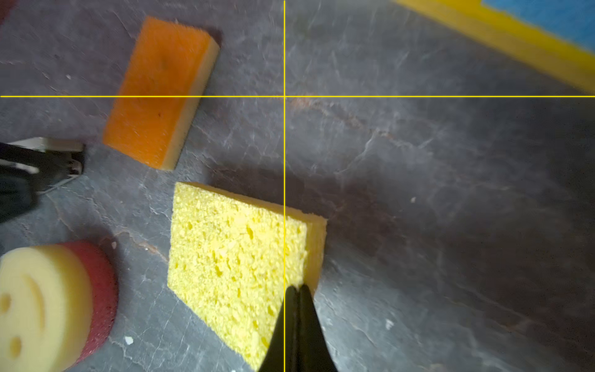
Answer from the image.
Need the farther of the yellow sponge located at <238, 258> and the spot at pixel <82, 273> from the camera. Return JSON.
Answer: {"answer": "spot at pixel <82, 273>"}
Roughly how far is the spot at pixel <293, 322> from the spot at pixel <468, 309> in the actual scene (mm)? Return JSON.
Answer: {"answer_mm": 129}
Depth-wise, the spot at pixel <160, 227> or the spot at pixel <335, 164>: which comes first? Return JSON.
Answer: {"answer": "spot at pixel <335, 164>"}
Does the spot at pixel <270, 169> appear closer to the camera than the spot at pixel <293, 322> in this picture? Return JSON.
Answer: {"answer": false}
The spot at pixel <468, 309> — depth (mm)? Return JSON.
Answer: {"answer_mm": 132}
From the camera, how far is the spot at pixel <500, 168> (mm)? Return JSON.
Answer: {"answer_mm": 135}
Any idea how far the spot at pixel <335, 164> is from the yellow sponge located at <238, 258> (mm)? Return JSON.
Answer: {"answer_mm": 92}
